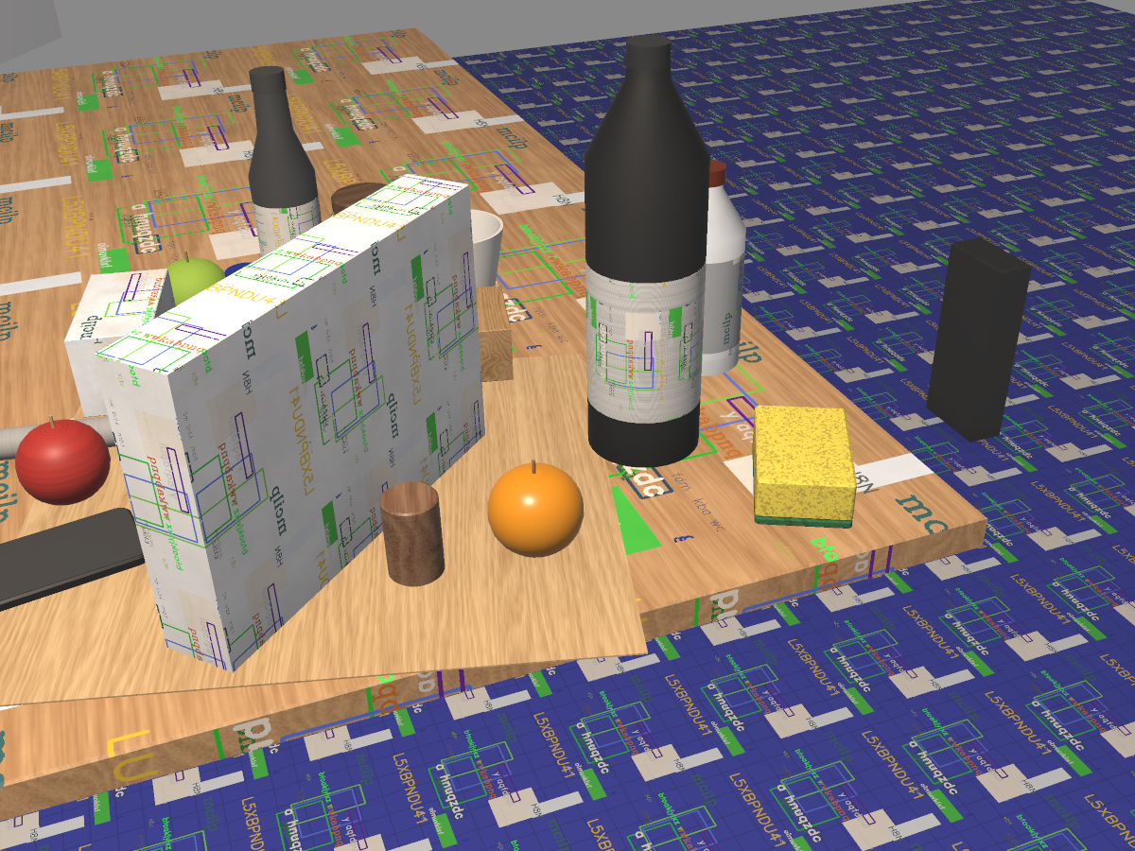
**How far is the box at pixel column 296, row 411 from where the picture was taken? (in centimetres)**
75.1 cm.

**Which would the camera see as farther away: the bottle at pixel column 645, row 267 or the surface at column 67, row 298?**
The surface at column 67, row 298.

**Between the sponge at pixel column 803, row 467 and the box at pixel column 296, row 411, how far is it? (in centimetres)**
35.6 cm.

**The cylinder at pixel column 412, row 533 is how far from the camera? (in centimetres)**
79.8 cm.

**camera to the sponge at pixel column 803, row 467 distance pls
(in centimetres)**
86.8 cm.

**The surface at column 86, row 667 and the surface at column 92, row 368: which one is nearer to the camera?**
The surface at column 86, row 667.

**Does the gap between the lens and the surface at column 1000, row 320 exceed 400 cm? Answer yes or no.**
No.

**Hey, which is nearer the camera, the surface at column 429, row 767 or the surface at column 574, row 234?**
The surface at column 574, row 234.

